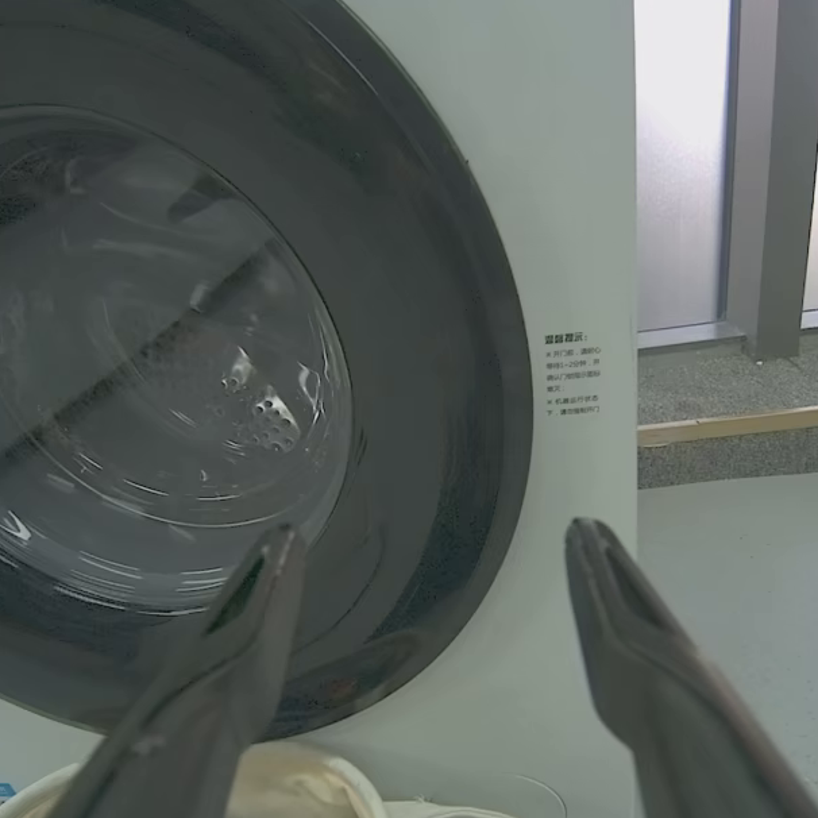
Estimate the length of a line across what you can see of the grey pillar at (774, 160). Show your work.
Actual size ≈ 15.6 cm
Endpoints: (727, 158), (816, 163)
Size in the image = √((816 − 727)² + (163 − 158)²) = 89 px
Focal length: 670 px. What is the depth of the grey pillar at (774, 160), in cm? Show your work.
Depth = focal length × actual size ÷ size in the image = 670 × 15.6 ÷ 89 = 117.4 cm
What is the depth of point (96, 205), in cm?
37.3
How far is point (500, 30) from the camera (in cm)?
29.3
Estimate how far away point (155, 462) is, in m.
0.456
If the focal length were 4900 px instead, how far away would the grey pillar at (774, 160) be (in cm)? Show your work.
Depth = focal length × actual size ÷ size in the image = 4900 × 15.6 ÷ 89 = 858.9 cm
